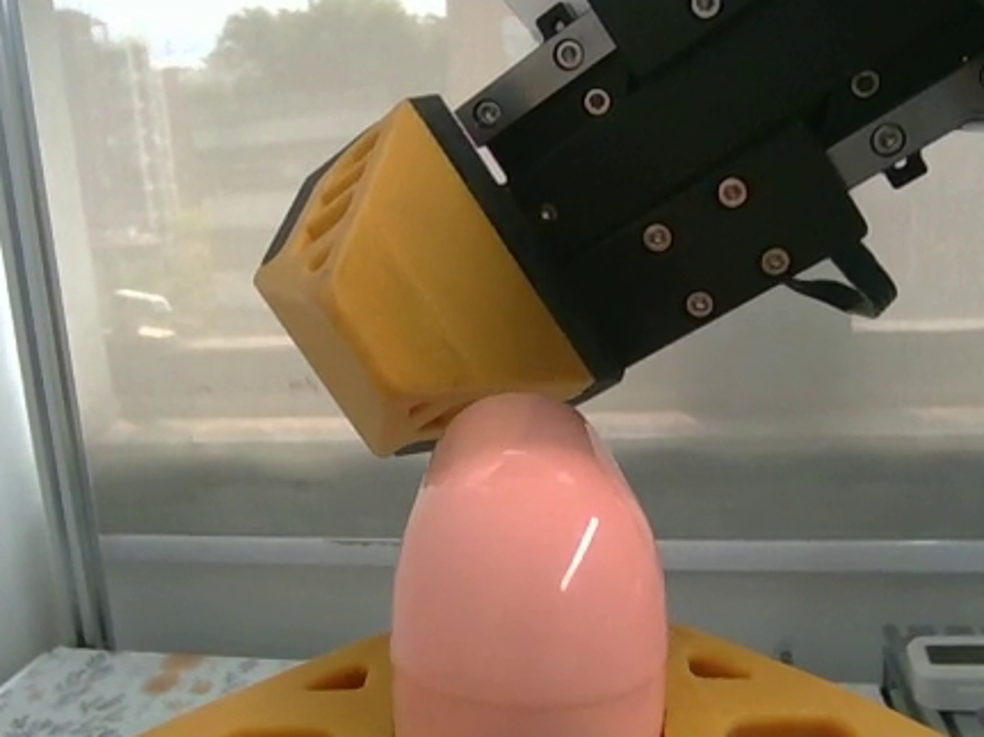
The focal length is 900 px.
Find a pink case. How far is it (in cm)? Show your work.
Position in the image: (530, 630)
Opposite edges: (391, 643), (665, 643)
Size in pixels = 665 - 391 = 274 px
Real size ≈ 2.0 cm
Depth = focal length × real size / size in pixels = 900 × 2.0 / 274 = 6.6 cm
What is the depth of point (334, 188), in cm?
14.1
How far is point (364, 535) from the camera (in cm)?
85.9
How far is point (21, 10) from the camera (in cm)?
79.4
